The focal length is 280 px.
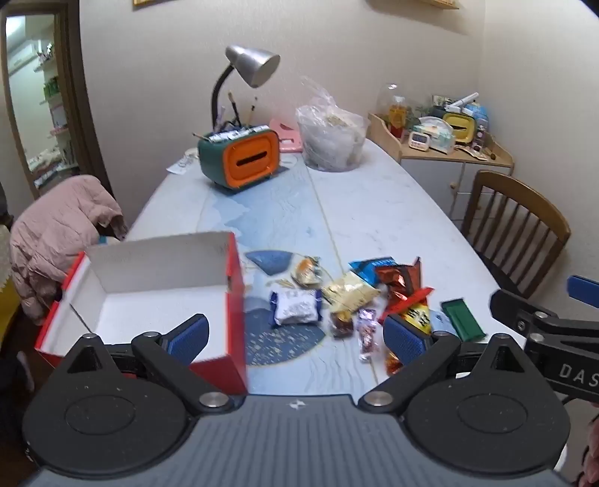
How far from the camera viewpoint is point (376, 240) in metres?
0.559

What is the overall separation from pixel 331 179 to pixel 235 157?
0.279m

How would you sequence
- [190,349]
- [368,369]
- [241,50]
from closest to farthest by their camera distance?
[190,349] < [368,369] < [241,50]

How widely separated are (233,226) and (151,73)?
0.859 metres

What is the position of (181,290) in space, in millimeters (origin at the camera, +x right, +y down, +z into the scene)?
(-199, 70, 454)

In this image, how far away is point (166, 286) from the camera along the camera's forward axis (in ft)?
1.480

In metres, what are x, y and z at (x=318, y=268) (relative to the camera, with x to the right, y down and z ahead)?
(0.035, 0.030, 0.451)

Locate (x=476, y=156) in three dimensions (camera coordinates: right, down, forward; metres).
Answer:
(0.725, -0.377, 0.918)

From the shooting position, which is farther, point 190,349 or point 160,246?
point 160,246

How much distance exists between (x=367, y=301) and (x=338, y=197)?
34.8cm

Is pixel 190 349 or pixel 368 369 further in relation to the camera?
pixel 368 369

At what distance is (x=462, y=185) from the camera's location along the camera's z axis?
0.956 meters

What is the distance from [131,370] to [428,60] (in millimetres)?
1366

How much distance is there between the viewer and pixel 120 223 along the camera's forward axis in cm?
103.9

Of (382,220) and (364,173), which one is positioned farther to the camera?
(364,173)

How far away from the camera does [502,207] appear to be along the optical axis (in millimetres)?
844

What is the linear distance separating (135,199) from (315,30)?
44.75 inches

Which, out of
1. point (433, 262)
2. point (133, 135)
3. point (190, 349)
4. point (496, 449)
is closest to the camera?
point (496, 449)

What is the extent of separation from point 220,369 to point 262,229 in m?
0.371

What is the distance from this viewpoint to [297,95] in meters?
1.020

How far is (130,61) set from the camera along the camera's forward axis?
816mm

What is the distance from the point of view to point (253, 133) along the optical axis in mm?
664

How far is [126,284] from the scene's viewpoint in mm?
435
